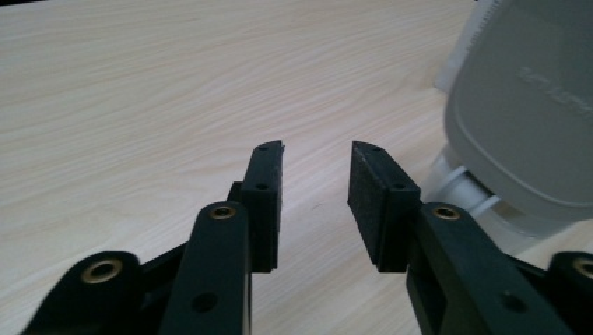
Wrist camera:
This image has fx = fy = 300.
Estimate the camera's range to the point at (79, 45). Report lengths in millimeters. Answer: 328mm
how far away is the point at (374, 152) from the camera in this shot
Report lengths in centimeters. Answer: 10.4cm
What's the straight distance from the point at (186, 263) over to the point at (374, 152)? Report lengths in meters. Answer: 0.069m
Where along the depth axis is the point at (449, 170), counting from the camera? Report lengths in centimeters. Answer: 17.1cm
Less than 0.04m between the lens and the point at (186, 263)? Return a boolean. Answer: false
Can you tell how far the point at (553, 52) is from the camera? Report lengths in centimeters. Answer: 9.9cm
